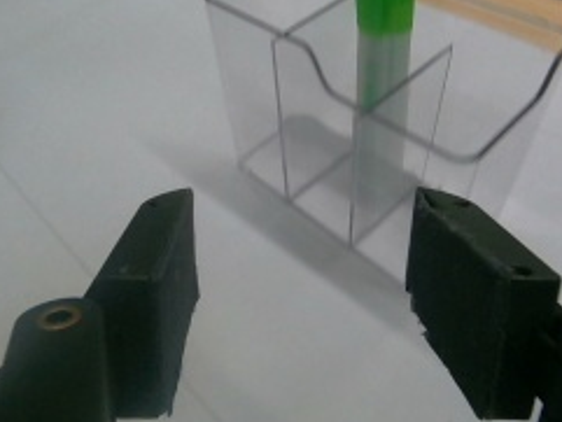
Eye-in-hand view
> What's the range from the camera to point (399, 411)?
7.7 inches
> Report the depth value at point (353, 204).
8.7 inches
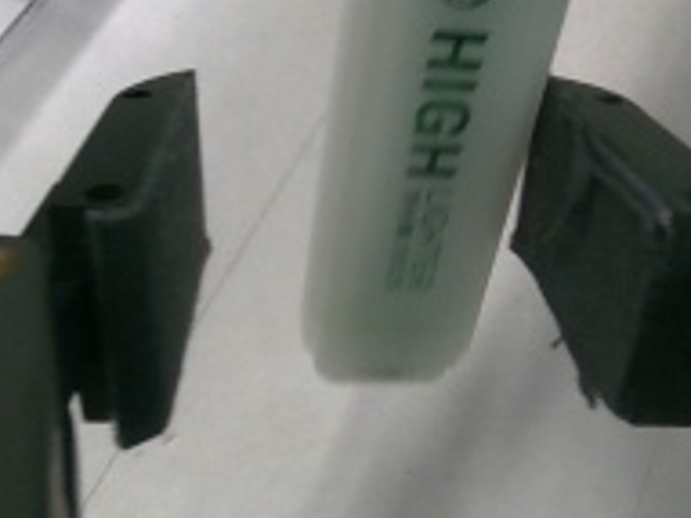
> What's the range from the camera to point (598, 16)?
7.6 inches
> Report the depth value at point (294, 52).
7.8 inches
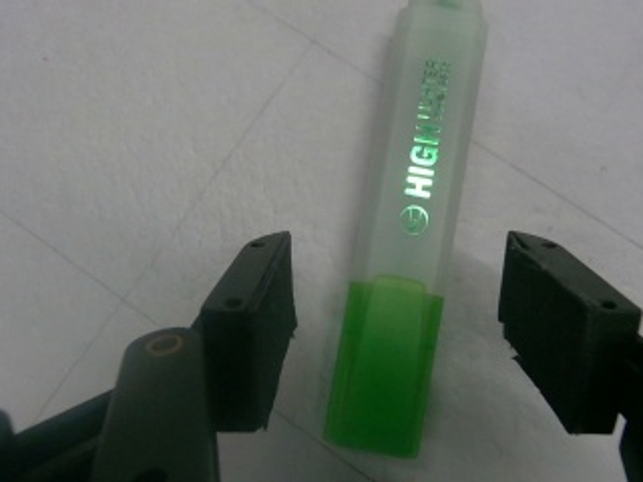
> What's the range from the camera to the green highlighter near (406, 262)?
4.3 inches
> Report the depth value at point (523, 149).
4.9 inches
